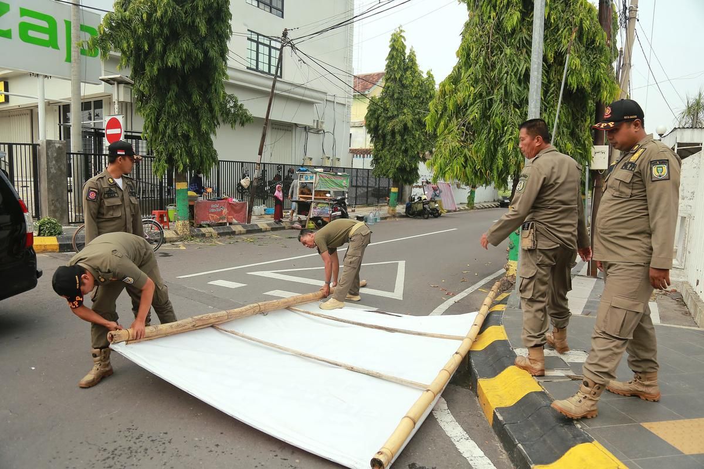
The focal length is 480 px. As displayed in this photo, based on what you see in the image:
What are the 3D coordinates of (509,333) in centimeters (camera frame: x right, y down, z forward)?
(156, 98, 474)

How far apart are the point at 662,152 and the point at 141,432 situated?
378 centimetres

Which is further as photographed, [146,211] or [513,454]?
[146,211]

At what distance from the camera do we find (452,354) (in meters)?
4.04

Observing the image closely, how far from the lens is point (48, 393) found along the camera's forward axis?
3.64 metres

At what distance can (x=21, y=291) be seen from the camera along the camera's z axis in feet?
16.2

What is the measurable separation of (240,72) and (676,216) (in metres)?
18.4

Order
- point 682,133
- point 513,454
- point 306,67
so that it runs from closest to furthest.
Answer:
1. point 513,454
2. point 682,133
3. point 306,67

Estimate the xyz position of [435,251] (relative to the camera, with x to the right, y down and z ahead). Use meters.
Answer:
(2.03, 0.42, 11.72)

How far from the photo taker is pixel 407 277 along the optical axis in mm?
8625

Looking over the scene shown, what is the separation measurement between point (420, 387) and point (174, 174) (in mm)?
10911

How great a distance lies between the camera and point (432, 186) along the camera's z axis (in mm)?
25641

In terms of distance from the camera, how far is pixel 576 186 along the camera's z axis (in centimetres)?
383

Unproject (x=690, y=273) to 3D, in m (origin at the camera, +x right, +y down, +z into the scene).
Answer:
(4.86, 0.56, 6.88)

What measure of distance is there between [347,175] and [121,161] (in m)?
12.4

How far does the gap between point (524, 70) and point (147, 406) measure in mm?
6587

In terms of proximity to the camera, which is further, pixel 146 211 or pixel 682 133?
pixel 146 211

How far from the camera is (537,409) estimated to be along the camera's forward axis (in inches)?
125

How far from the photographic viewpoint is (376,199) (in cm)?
2617

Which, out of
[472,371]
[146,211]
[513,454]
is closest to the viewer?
[513,454]

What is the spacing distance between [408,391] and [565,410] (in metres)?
1.03

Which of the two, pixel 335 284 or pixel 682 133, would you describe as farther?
pixel 682 133

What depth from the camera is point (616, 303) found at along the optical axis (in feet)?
9.87
